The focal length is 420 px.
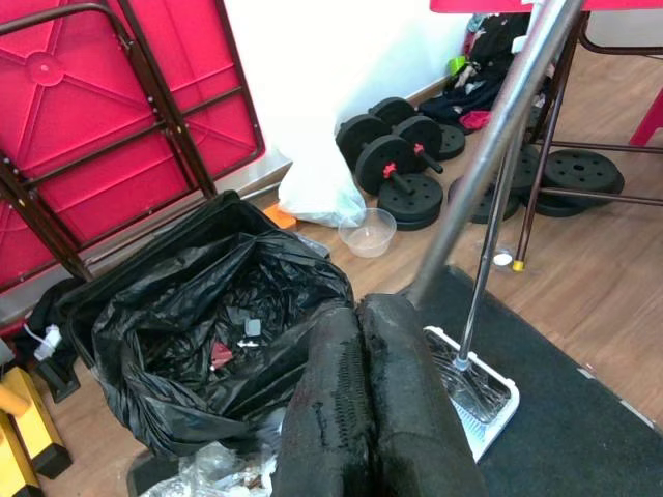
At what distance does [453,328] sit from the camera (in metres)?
0.958

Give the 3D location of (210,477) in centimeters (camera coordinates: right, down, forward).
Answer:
(-22.7, 42.4, 76.3)

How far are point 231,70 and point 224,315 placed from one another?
60.5cm

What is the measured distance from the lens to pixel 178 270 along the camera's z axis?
0.859 m

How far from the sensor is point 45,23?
779 mm

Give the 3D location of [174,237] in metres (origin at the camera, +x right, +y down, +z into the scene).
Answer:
(-0.335, -0.020, 0.873)

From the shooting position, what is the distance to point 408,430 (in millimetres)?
62

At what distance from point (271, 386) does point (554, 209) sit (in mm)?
900

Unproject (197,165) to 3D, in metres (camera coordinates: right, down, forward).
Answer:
(-0.345, -0.206, 1.048)

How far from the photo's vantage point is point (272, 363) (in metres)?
0.760

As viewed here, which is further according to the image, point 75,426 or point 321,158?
point 321,158

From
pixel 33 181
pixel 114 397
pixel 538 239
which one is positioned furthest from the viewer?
pixel 538 239

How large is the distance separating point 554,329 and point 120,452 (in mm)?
988

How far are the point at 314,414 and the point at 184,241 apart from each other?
877 millimetres

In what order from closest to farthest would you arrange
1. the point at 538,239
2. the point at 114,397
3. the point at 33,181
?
the point at 114,397 → the point at 33,181 → the point at 538,239

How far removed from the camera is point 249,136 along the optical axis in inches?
45.73

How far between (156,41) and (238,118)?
0.267 m

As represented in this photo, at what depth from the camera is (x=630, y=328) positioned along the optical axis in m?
0.931

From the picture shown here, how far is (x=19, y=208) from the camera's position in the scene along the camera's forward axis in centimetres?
86.6

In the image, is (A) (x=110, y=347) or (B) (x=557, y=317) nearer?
(A) (x=110, y=347)

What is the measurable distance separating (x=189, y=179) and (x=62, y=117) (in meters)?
0.308

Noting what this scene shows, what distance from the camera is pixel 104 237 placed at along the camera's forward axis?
1.032 meters

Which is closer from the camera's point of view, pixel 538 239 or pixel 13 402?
pixel 13 402
